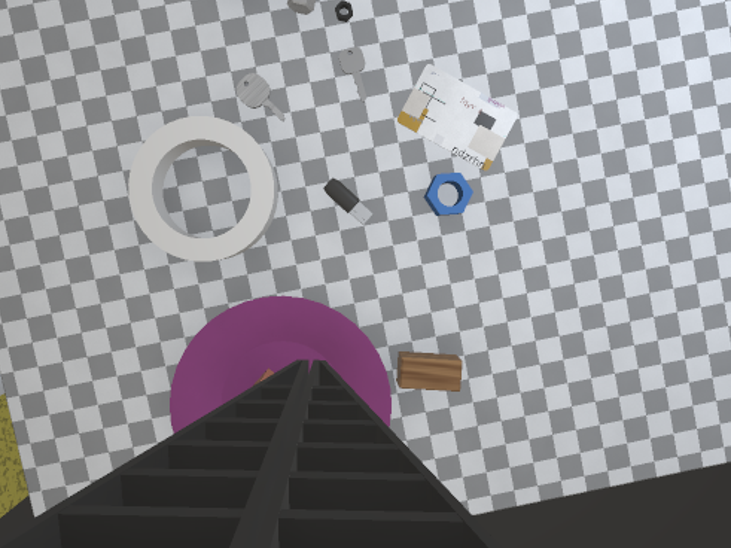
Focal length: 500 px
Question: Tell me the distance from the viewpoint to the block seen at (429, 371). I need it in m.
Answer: 0.394 m

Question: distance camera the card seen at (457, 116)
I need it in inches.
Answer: 16.0 in

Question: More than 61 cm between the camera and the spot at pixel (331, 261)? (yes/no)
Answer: no

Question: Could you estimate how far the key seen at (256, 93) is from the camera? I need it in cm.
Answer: 39.4 cm

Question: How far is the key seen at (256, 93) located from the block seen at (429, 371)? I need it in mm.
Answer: 262 mm

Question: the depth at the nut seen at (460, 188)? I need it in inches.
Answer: 15.6 in

